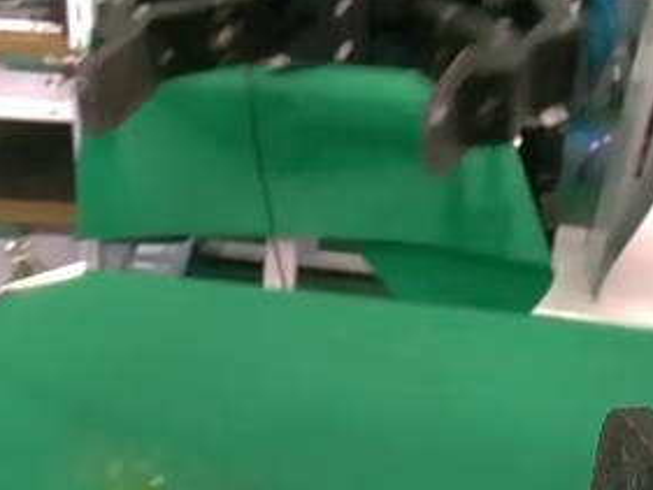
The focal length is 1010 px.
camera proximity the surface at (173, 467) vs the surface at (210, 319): The surface at (173, 467).
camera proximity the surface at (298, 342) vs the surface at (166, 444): The surface at (166, 444).
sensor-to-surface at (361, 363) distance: 75.0 centimeters.
